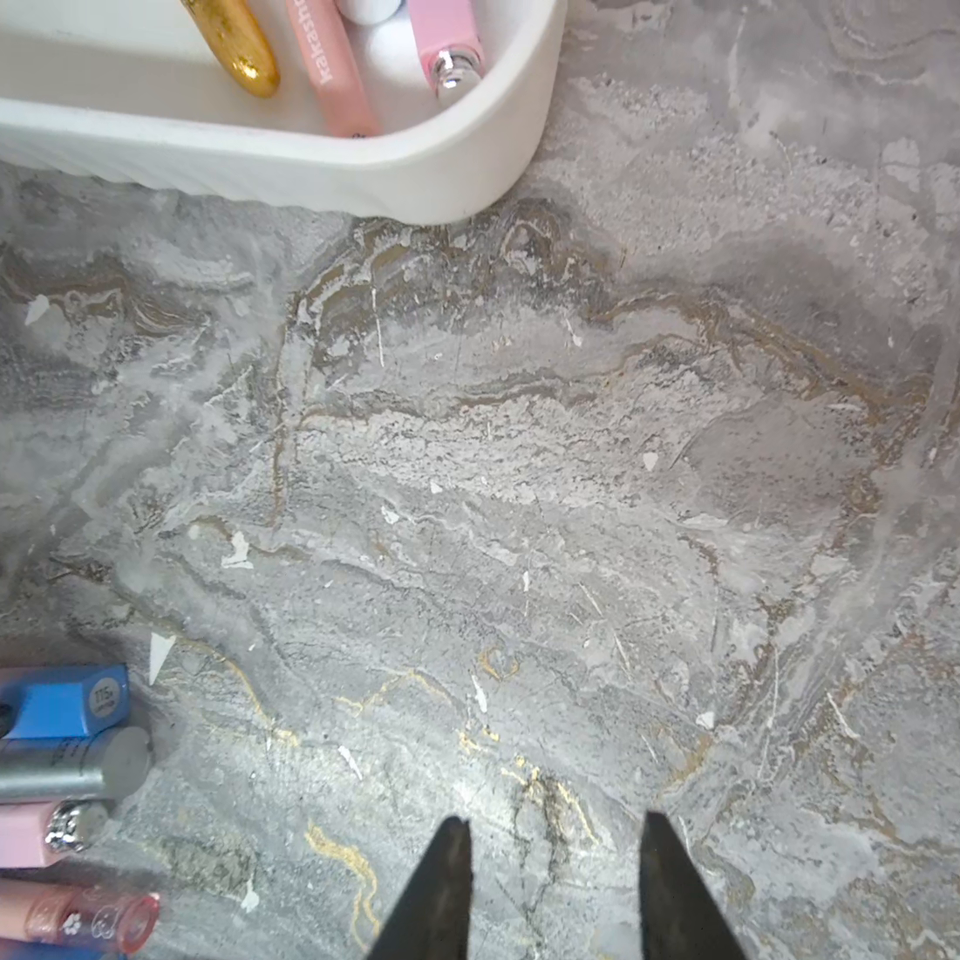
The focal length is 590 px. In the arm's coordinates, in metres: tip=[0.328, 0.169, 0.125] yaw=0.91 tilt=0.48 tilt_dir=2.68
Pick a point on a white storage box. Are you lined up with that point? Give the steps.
White storage box: pixel (72, 85)
Going straight down, the gripper lands at: (595, 671)
Gap right in the picture ≈ -0.198 m
Gap up in the picture ≈ 0.202 m
Picture right, in the arm's axes = (cos(yaw), sin(yaw)) = (cos(0.91), sin(0.91)) = (0.614, 0.790)
Picture up, in the arm's axes = (-sin(yaw), cos(yaw)) = (-0.790, 0.614)
Move = gap right · picture right + gap up · picture up = -0.198 · (0.614, 0.790) + 0.202 · (-0.790, 0.614) = (-0.281, -0.032) m
Goal = tip + move = (0.328, 0.169) + (-0.281, -0.032) = (0.047, 0.137) m
Length of the move = √((-0.281)² + (-0.032)²) = 0.283 m
Lined up (within 0.02 m)? 0.283 ≥ 0.02, so no
